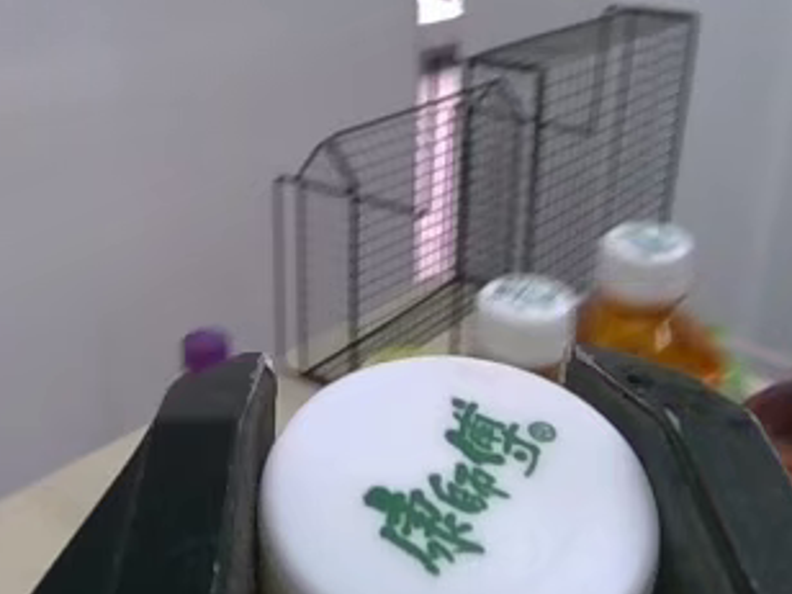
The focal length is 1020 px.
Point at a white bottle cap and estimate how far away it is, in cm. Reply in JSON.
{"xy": [464, 536], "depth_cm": 7.4}
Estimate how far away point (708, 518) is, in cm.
6.9
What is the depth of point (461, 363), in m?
0.09
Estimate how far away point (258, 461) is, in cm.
8.5
